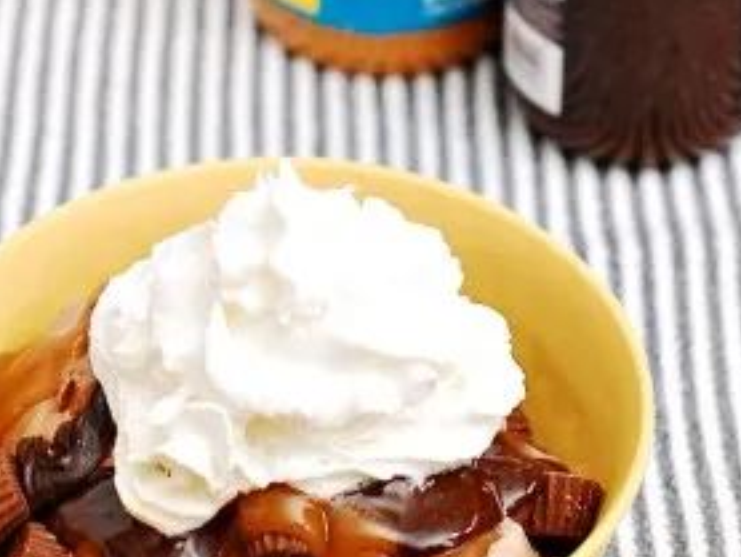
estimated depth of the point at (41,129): 36.4 inches
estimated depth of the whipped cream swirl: 28.5 inches
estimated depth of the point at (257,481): 28.4 inches
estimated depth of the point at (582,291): 30.5 inches
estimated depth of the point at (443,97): 37.2 inches
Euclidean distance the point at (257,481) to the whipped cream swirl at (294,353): 1.1 inches
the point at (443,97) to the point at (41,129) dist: 4.2 inches
